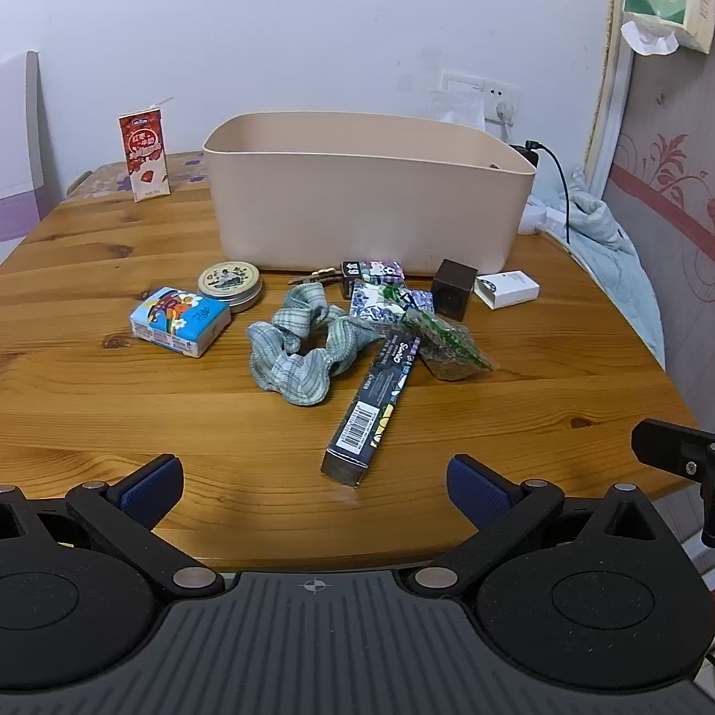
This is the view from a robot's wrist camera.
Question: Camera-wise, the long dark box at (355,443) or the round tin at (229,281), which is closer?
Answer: the long dark box

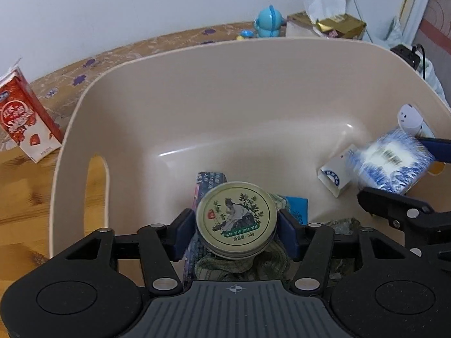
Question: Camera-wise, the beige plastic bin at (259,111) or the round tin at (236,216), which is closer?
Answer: the round tin

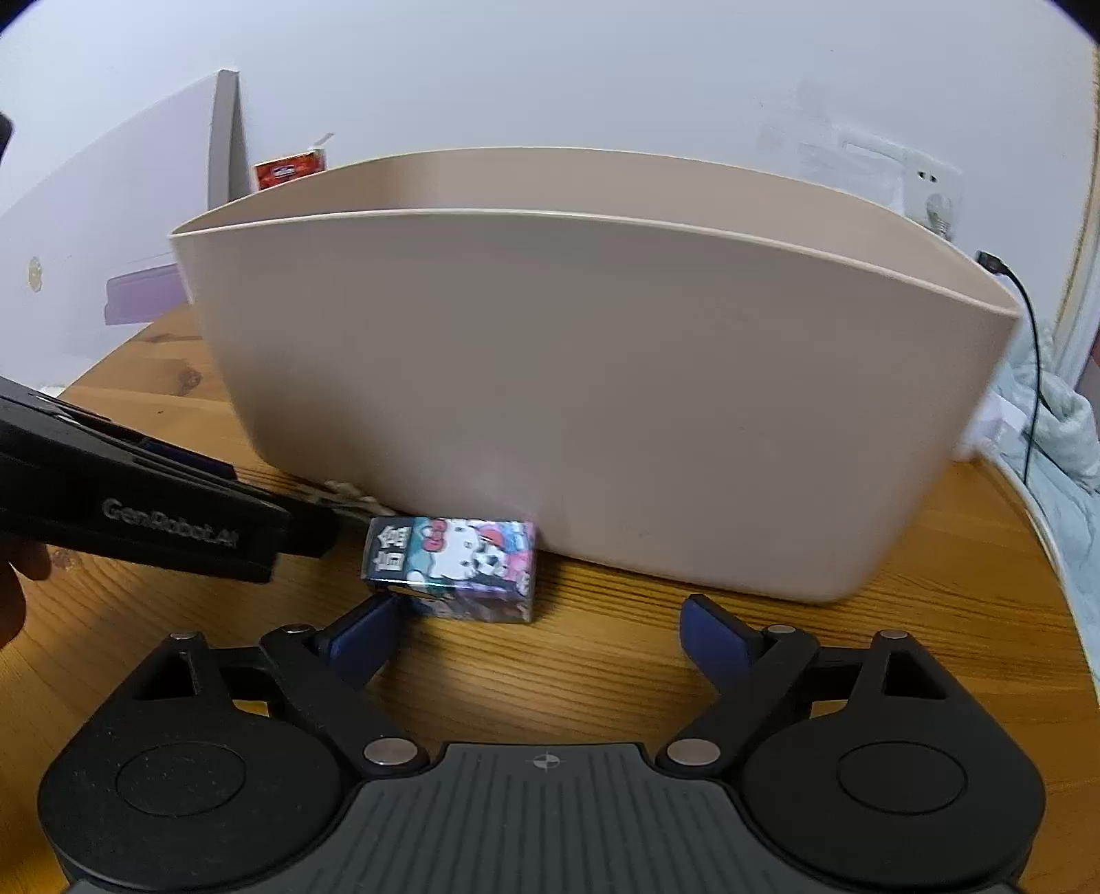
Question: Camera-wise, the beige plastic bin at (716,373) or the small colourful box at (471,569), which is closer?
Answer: the beige plastic bin

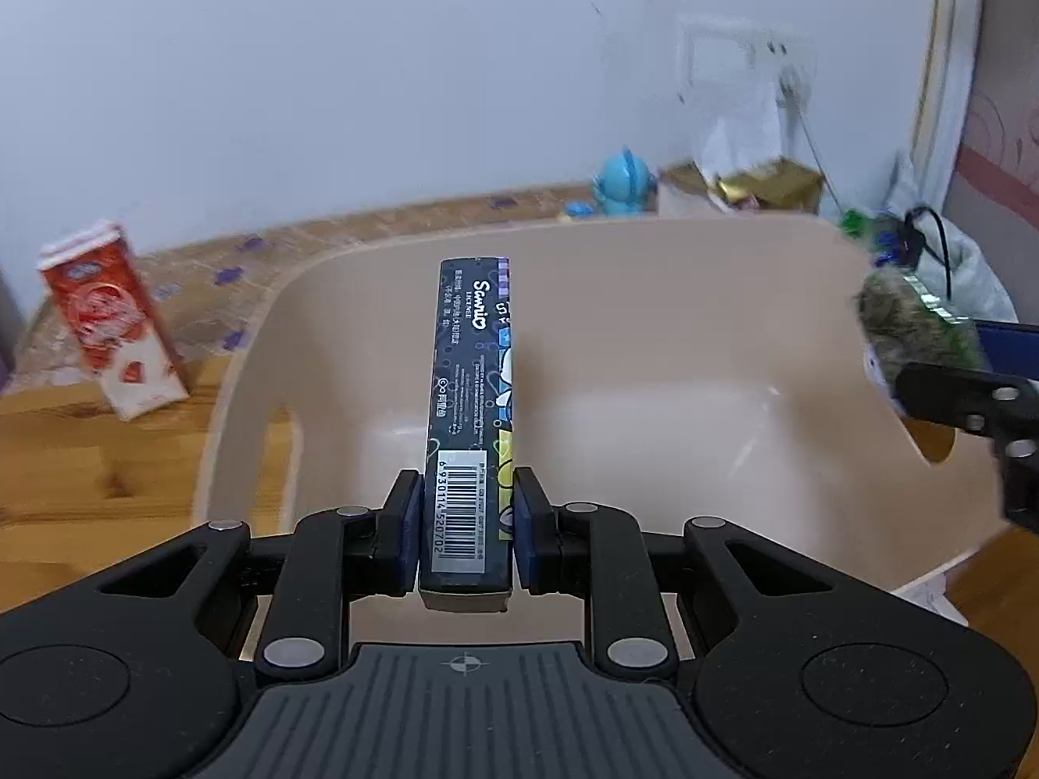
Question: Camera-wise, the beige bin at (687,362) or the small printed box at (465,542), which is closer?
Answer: the small printed box

